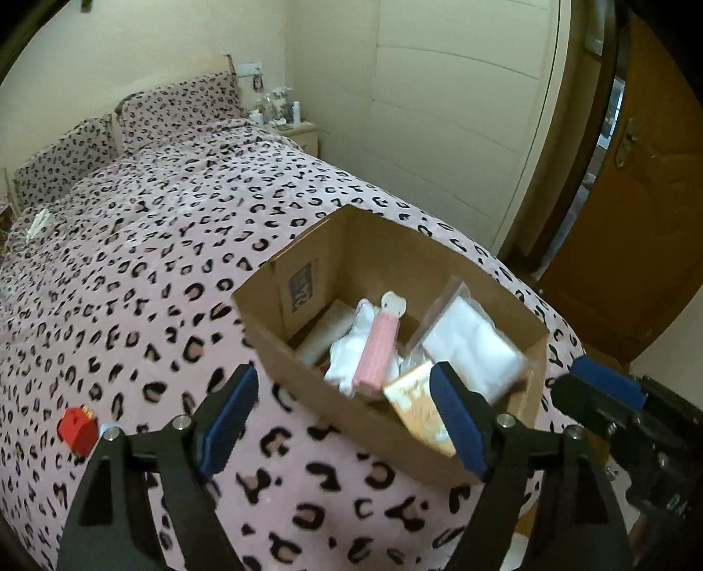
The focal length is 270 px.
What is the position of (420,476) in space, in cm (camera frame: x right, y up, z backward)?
(7.7, -18.5, -21.8)

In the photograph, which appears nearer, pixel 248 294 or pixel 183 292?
pixel 248 294

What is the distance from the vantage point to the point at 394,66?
855 millimetres

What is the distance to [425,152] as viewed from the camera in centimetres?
101.1

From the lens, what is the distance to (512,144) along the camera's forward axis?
0.688 m

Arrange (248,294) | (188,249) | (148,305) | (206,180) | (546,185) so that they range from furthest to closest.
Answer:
(546,185)
(206,180)
(188,249)
(148,305)
(248,294)

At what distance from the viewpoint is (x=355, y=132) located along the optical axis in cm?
127.9

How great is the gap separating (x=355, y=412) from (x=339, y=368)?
0.253 ft

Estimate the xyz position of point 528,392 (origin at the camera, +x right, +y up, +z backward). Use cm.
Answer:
(14.7, -7.9, -16.7)

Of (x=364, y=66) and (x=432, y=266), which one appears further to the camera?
(x=364, y=66)

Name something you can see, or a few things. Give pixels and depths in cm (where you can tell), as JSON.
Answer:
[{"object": "cardboard box", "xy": [280, 341]}, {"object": "leopard-print bedspread", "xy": [153, 247], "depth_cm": 45.7}]

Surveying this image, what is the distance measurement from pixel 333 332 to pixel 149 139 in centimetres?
150.0

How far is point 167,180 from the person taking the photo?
679 mm

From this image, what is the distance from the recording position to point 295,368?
183mm

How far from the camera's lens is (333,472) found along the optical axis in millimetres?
245

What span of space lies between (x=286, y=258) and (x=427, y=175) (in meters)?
1.079

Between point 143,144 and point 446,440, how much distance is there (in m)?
1.650

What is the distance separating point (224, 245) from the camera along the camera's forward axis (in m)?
0.455
